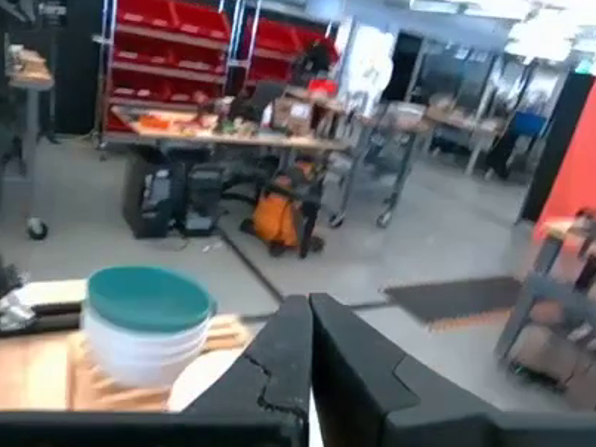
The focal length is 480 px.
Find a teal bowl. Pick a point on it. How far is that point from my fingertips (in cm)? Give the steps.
Where the fingertips would meet: at (305, 312), depth ~ 10.9 cm
Teal bowl: at (148, 299), depth ~ 62.4 cm
Forward = object depth - fingertip depth = 62.4 - 10.9 = 51.5 cm
Right of the fingertips ~ -15.4 cm
Down from the fingertips ~ 7.1 cm
Total distance = sqrt(forward**2 + right**2 + down**2) = sqrt(51.5**2 + (-15.4)**2 + 7.1**2) = 54.2 cm
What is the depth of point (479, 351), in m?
2.706
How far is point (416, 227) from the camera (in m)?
4.482
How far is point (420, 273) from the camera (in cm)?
356.2
